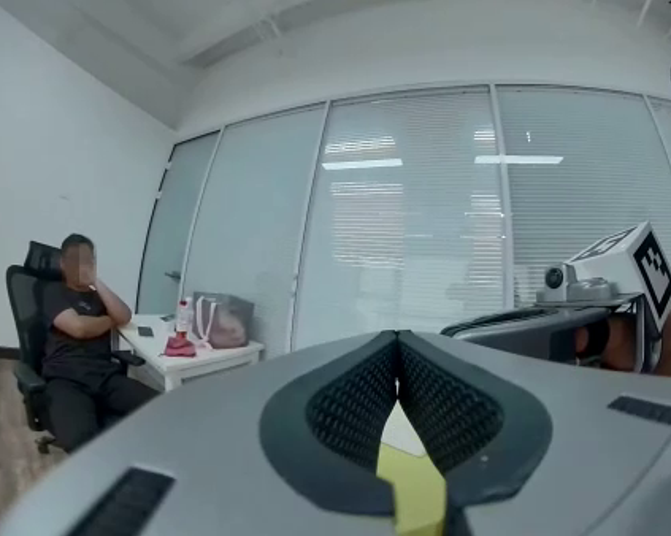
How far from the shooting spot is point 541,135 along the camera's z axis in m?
0.808

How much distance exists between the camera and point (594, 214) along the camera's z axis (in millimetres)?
696

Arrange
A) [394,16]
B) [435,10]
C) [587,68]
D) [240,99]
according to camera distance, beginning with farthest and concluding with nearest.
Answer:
[240,99]
[394,16]
[435,10]
[587,68]

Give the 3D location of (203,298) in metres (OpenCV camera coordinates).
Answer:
(-0.694, 0.179, 1.272)

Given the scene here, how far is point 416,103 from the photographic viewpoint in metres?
1.138

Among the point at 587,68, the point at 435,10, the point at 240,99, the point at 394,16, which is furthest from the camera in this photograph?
the point at 240,99

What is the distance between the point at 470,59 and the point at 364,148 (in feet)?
3.095

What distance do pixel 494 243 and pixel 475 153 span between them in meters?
0.489

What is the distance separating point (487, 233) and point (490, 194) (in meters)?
0.203

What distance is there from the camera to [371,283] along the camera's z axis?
120.4 centimetres

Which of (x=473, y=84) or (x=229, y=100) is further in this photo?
(x=229, y=100)

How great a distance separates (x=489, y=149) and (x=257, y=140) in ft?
5.309

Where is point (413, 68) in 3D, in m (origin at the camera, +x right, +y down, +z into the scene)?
(0.448, -1.282, 1.150)

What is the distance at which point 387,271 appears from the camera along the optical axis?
3.835 ft

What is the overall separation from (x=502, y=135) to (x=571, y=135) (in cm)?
41.0

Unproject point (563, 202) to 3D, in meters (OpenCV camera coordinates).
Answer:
(1.060, -0.264, 0.770)

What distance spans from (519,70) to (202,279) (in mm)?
2578

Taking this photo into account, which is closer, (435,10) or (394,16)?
(435,10)

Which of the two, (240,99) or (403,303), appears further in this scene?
(240,99)

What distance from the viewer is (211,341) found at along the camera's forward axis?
1.239 meters

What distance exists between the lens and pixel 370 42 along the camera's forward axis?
1.314 meters

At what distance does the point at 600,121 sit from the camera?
2.060 feet

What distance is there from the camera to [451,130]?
104.0cm
